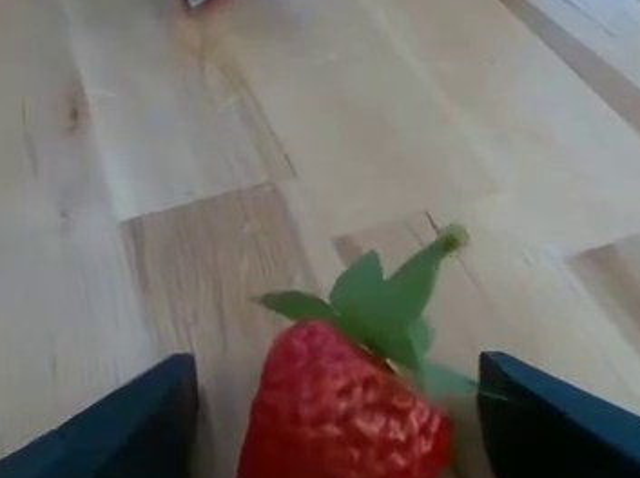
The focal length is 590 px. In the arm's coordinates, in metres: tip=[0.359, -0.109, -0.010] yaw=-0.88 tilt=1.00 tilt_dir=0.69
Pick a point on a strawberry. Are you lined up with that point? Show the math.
Strawberry: at (341, 426)
Where the gripper would land, going straight down: (344, 378)
Offset right in the image ≈ -0.002 m
Offset up in the image ≈ -0.019 m
Image right, in the arm's axes = (cos(yaw), sin(yaw)) = (cos(-0.88), sin(-0.88)) = (0.637, -0.771)
Image up, in the arm's axes = (-sin(yaw), cos(yaw)) = (0.771, 0.637)
Move = offset right × image right + offset up × image up = -0.002 × (0.637, -0.771) + (-0.019) × (0.771, 0.637) = (-0.016, -0.011) m
Goal = tip + move = (0.359, -0.109) + (-0.016, -0.011) = (0.343, -0.120) m
Length of the move = √((-0.016)² + (-0.011)²) = 0.019 m
Lined up (within 0.02 m)? 0.019 < 0.02, so yes
